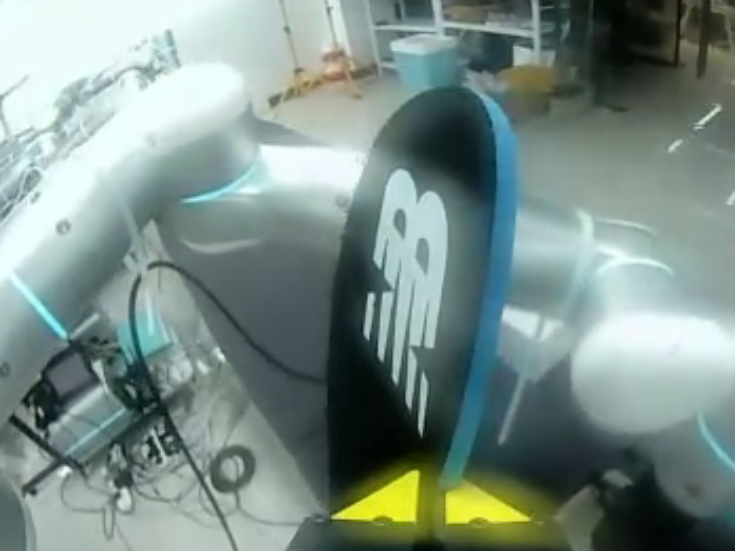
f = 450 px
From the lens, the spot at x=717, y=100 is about 3.1 m away.
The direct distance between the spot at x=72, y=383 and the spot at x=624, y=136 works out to 3.7 m.
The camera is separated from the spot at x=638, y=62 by 4.1 m.
